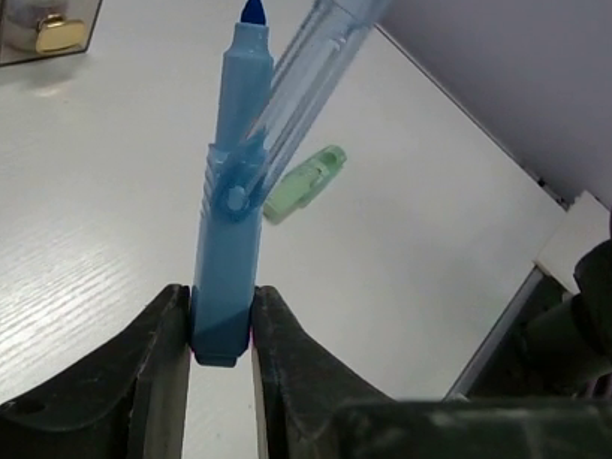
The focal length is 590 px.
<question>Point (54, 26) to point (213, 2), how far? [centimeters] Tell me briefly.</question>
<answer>Straight-line distance, point (54, 26) to point (213, 2): 22.4cm.</answer>
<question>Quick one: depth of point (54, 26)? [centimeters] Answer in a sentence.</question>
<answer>Relative to the camera, point (54, 26) sits at a depth of 39.9cm.</answer>
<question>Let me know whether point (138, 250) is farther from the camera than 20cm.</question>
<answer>Yes</answer>
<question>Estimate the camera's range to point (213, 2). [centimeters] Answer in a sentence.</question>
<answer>The range from the camera to point (213, 2) is 58.9cm.</answer>
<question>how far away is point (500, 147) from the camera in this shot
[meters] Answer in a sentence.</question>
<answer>From where the picture was taken, point (500, 147) is about 0.713m away.</answer>
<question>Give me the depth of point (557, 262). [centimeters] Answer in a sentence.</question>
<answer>Relative to the camera, point (557, 262) sits at a depth of 61.3cm.</answer>
